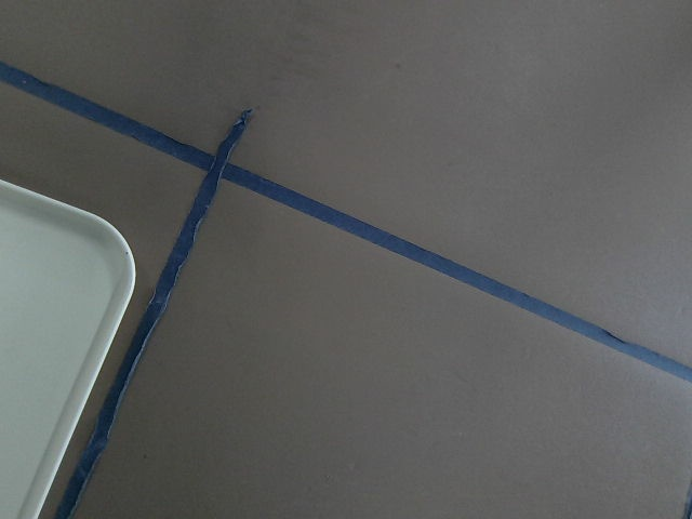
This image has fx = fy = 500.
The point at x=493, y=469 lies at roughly 13 inches from the camera.
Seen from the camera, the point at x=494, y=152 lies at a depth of 14 inches.
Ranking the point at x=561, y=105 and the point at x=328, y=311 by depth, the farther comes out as the point at x=561, y=105.
